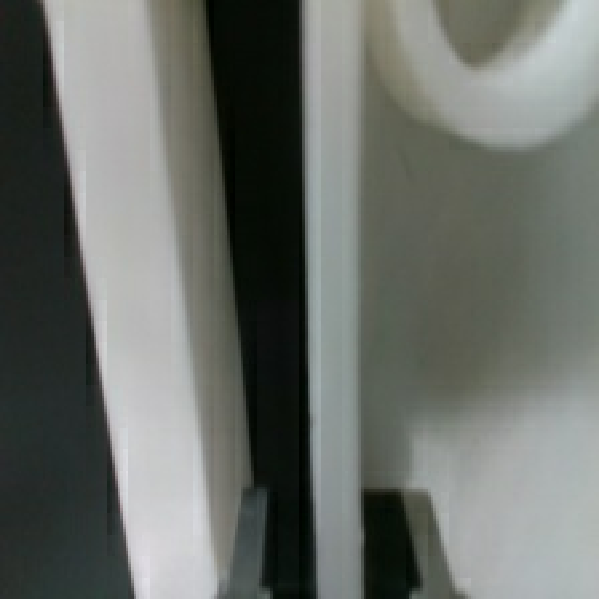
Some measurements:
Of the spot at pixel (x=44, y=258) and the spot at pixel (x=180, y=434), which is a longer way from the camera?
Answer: spot at pixel (x=44, y=258)
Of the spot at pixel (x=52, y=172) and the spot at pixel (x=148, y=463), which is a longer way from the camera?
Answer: spot at pixel (x=52, y=172)
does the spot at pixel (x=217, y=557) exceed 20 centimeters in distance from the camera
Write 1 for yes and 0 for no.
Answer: 0
